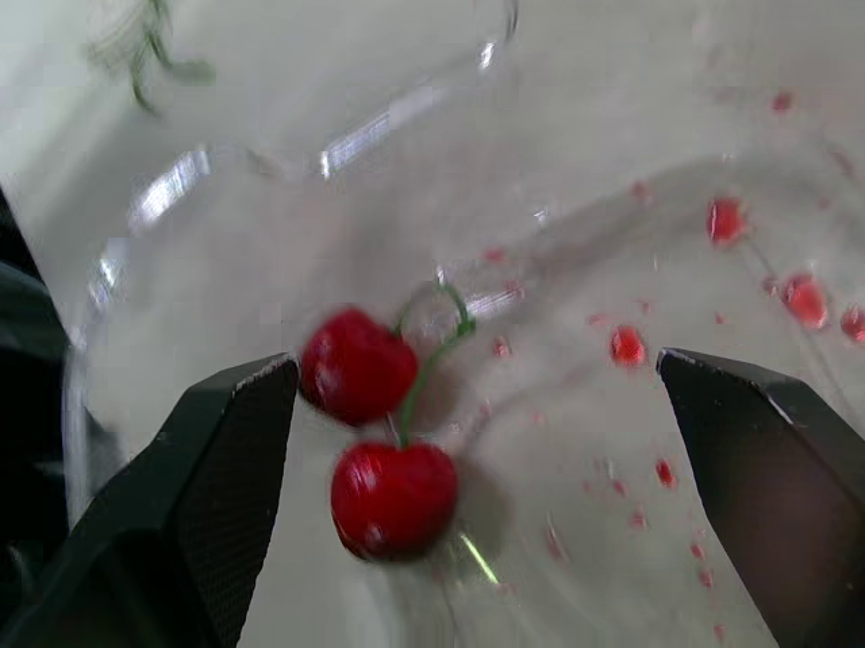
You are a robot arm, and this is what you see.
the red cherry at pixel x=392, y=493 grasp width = 0.031 m
